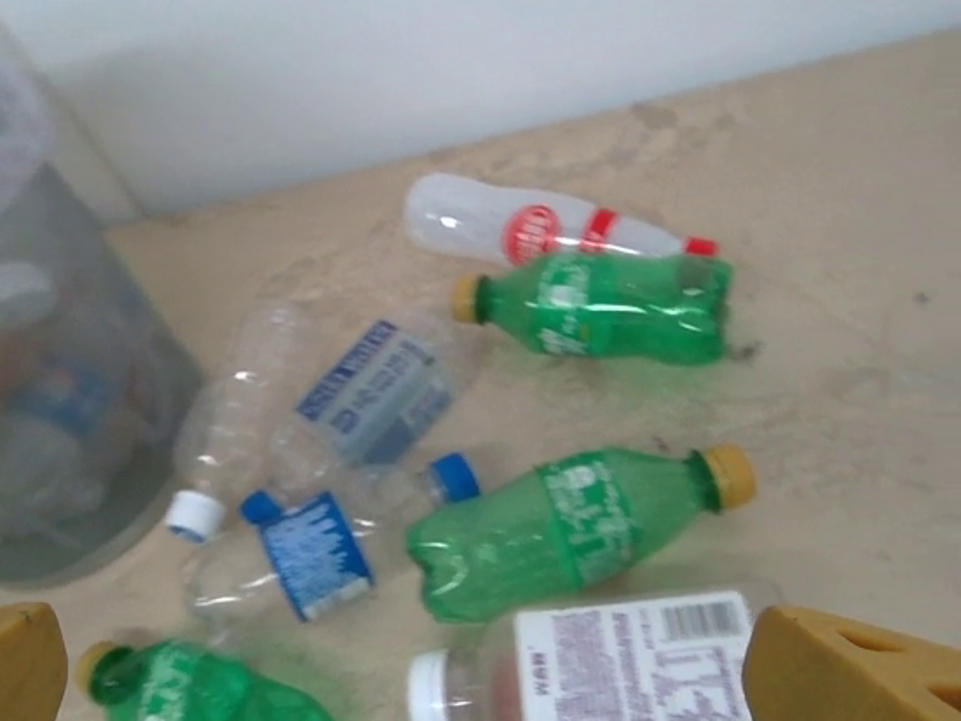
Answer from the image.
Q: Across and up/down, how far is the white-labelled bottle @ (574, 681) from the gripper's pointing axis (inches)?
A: 2.7 in right and 6.2 in down
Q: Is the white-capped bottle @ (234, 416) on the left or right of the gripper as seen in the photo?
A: left
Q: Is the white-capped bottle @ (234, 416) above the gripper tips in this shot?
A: yes
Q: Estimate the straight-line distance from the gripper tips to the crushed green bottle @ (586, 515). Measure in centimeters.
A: 21.8 cm
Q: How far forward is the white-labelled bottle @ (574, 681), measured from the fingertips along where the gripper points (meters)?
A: 0.126 m
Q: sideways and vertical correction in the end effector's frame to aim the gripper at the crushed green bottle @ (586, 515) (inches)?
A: 3.1 in right and 4.3 in down
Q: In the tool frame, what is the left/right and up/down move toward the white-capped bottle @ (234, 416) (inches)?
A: 4.1 in left and 5.1 in down
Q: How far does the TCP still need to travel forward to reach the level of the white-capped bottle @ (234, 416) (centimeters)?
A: 29.8 cm
